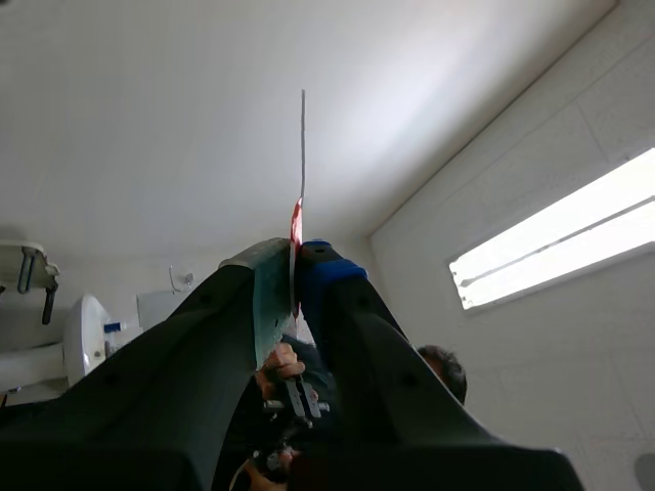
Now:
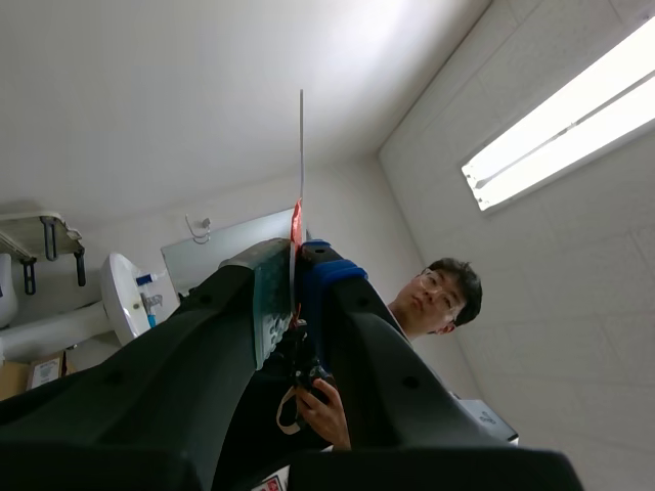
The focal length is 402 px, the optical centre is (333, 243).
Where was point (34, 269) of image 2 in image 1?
[0, 299]
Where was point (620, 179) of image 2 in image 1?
[600, 299]
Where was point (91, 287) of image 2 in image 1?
[54, 327]
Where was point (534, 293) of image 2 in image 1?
[510, 401]
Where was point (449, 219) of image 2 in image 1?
[432, 312]
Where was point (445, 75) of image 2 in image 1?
[443, 176]
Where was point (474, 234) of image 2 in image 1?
[455, 331]
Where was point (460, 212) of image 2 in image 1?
[443, 307]
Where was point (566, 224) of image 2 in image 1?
[546, 335]
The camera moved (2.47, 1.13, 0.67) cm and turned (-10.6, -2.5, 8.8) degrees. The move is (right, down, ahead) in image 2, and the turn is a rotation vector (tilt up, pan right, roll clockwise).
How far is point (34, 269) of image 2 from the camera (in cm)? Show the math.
Match in image 1: (0, 299)
Lens distortion: too large to triangulate
Depth ≈ 225.0 cm
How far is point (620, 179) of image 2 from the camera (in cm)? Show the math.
Match in image 1: (600, 299)
Lens distortion: small
Corrected for the turn = (600, 299) rotated by (10.6, 2.5, -8.8) degrees = (626, 181)
Parallax in x = 626 − 620 = 6 px, too small to triangulate
Depth ≈ 135.0 cm
